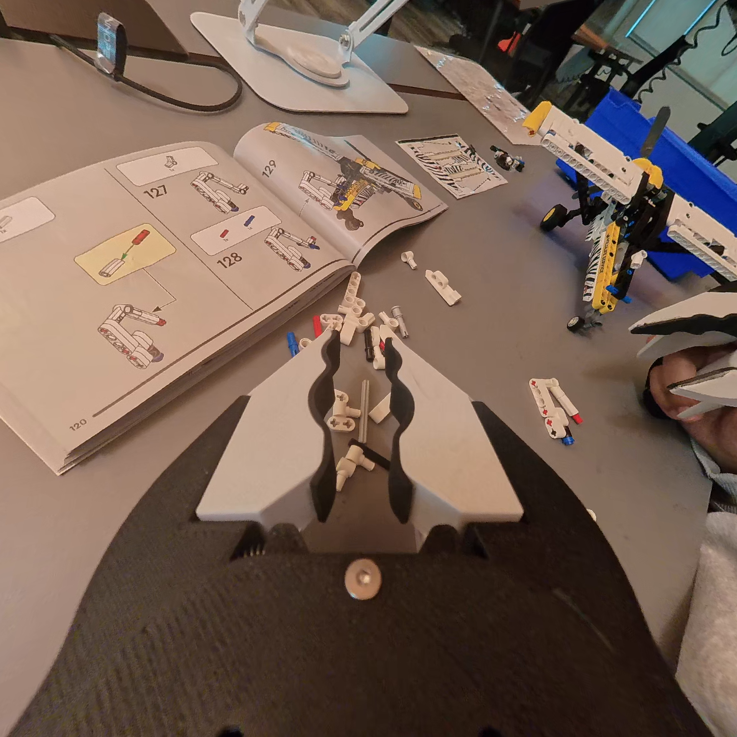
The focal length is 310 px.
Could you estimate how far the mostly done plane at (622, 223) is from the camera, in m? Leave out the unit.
0.303
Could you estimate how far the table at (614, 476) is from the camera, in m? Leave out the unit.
0.232
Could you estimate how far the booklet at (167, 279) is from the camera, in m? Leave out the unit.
0.156
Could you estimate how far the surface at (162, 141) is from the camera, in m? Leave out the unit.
0.226
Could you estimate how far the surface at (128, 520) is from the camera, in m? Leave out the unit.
0.064
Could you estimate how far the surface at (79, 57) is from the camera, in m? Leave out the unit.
0.222
